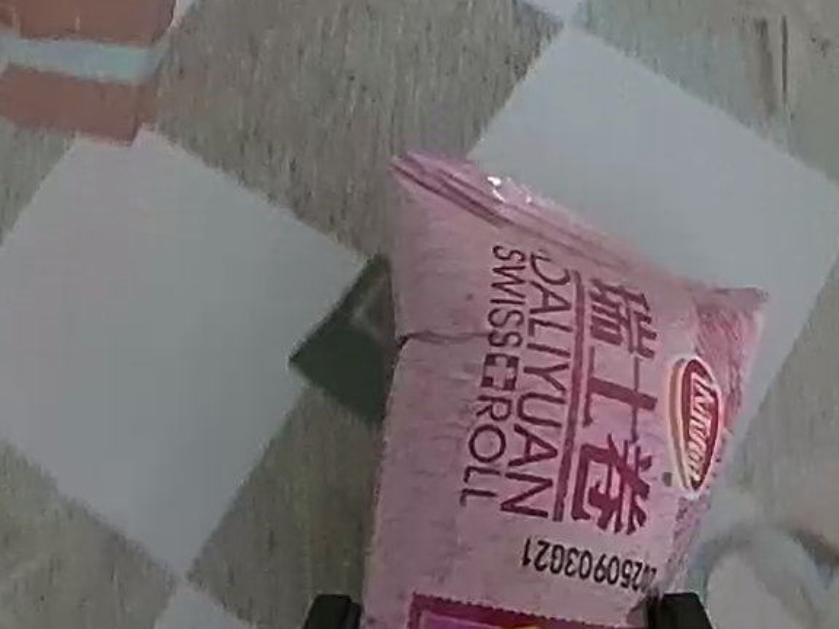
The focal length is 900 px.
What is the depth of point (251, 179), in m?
0.151
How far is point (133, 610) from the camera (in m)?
0.134
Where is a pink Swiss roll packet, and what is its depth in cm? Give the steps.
Position in the image: (570, 380)
Edges: (373, 533), (682, 559)
Apparent size = √((682 − 373)² + (559 − 533)²) = 310 px
Real size ≈ 3.8 cm
Depth = focal length × real size ÷ apparent size = 900 × 3.8 ÷ 310 = 11.0 cm
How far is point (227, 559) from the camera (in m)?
0.137
